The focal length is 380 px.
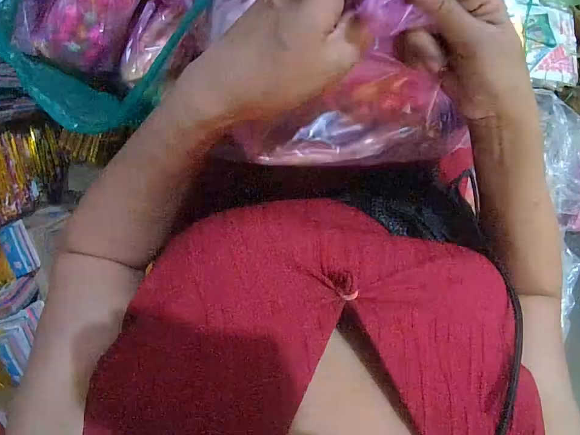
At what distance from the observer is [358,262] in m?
0.207

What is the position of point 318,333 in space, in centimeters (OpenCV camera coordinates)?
(1.3, 5.5, 17.1)

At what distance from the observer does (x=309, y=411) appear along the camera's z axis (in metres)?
0.149

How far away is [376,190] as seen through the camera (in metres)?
0.335

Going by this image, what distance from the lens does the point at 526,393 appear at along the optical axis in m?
0.162

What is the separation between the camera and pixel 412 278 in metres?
0.205

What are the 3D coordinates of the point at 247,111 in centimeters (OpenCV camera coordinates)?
(-2.2, -5.3, 18.2)

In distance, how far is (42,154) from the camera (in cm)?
57.2

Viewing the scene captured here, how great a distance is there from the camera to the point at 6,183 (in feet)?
1.527

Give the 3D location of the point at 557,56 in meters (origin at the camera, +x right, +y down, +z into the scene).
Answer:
(0.577, -0.346, 0.601)

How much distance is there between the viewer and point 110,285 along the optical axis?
8.92 inches

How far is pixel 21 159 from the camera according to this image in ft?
1.675
